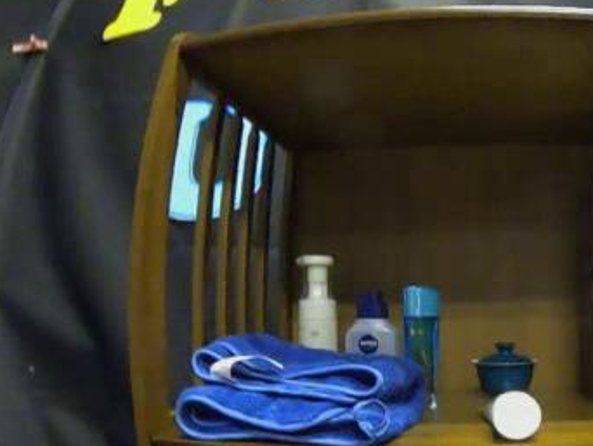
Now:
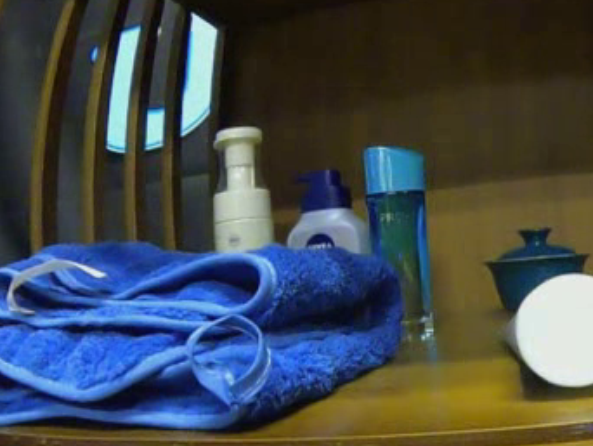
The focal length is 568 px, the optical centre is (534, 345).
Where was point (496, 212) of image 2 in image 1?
[479, 322]
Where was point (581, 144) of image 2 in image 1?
[542, 275]
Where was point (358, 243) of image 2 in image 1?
[393, 343]
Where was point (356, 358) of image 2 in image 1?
[408, 418]
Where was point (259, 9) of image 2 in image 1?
[321, 143]
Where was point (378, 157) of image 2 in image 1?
[412, 293]
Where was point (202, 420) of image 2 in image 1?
[352, 443]
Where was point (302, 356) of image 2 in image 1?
[391, 417]
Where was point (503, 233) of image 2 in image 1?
[483, 339]
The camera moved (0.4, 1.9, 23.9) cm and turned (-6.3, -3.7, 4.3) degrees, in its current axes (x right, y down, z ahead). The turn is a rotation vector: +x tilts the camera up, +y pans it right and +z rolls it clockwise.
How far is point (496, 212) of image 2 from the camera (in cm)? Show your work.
In image 1: (479, 322)
Lens distortion: too large to triangulate
Depth ≈ 47.7 cm
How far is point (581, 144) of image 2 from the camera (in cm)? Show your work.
In image 1: (542, 275)
Lens distortion: too large to triangulate
Depth ≈ 46.7 cm
